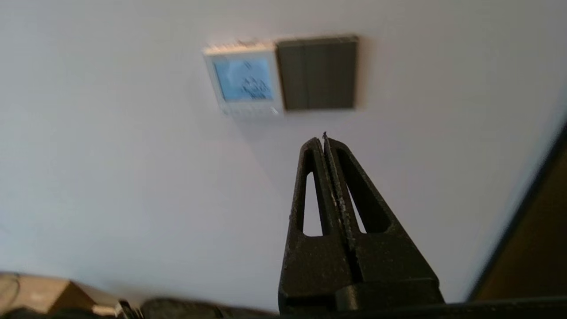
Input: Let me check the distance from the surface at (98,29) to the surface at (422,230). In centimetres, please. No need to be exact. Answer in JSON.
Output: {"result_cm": 57}
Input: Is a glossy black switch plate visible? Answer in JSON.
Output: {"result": true}
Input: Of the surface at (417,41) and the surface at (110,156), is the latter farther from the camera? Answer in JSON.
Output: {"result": true}
